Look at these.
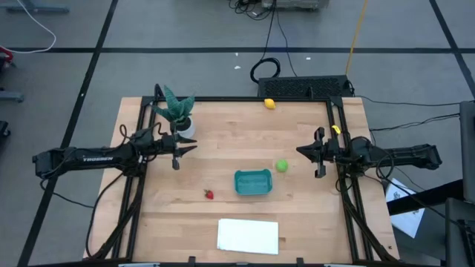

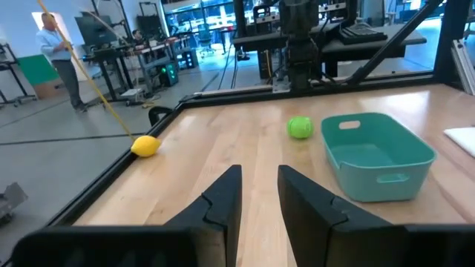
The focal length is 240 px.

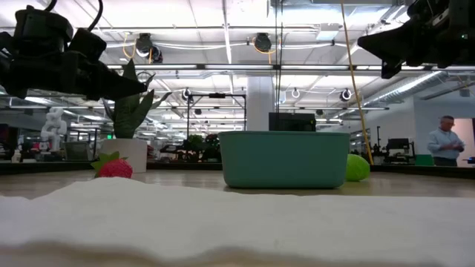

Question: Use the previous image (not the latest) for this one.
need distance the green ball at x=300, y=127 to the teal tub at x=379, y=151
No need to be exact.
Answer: 13 cm

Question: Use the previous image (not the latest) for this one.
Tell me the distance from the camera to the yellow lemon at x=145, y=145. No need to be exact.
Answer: 47 cm

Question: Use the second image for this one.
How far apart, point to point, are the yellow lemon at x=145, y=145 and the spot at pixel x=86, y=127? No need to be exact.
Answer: 331 cm

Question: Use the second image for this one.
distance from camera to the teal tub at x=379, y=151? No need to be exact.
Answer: 37 cm

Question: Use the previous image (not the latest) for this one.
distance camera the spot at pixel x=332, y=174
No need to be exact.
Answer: 35 cm

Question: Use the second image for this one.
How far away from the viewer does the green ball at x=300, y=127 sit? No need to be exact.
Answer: 44 cm

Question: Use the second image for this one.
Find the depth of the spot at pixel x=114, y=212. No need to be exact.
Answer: 35 cm

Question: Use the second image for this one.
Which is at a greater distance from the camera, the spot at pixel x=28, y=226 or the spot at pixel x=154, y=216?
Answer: the spot at pixel x=28, y=226

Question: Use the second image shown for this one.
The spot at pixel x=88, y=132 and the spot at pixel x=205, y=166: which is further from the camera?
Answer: the spot at pixel x=88, y=132

